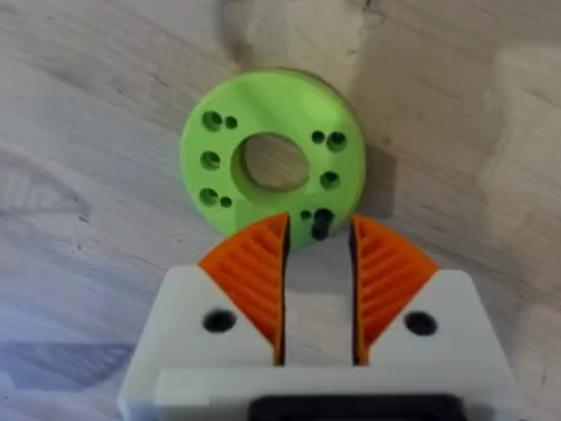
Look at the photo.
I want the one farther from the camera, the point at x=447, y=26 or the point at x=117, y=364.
the point at x=117, y=364
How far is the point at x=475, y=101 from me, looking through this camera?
about 7.6 in
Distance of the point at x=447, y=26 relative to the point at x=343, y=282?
about 5.6 in
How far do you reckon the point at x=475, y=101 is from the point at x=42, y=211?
about 9.6 in
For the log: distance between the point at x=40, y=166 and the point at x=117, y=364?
about 5.6 in
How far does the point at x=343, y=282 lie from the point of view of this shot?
about 9.6 in
